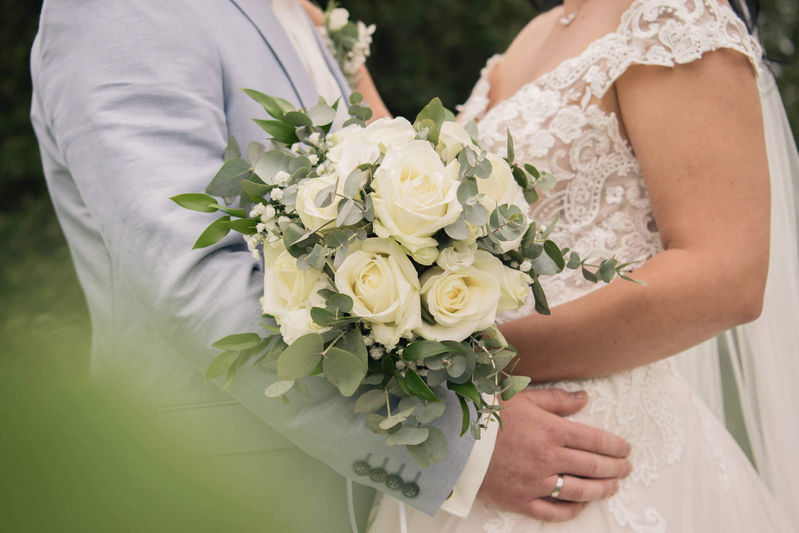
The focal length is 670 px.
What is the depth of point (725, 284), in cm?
71.9
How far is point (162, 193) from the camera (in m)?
0.622
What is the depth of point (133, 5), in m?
0.662
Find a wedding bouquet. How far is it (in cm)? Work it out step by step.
Position in the image: (387, 262)
Edges: (246, 90), (524, 387)
Span in pixels = sqrt((524 - 246)^2 + (387 - 90)^2) = 407 px
Actual span: about 33.6 cm
Depth = focal length * actual span / span in pixels = 670 * 33.6 / 407 = 55.3 cm
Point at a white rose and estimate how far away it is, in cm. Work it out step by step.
Position in the image: (414, 198)
Edges: (413, 141), (416, 261)
Span in pixels = sqrt((416 - 413)^2 + (261 - 141)^2) = 120 px
Actual span: about 9.4 cm
Depth = focal length * actual span / span in pixels = 670 * 9.4 / 120 = 52.5 cm
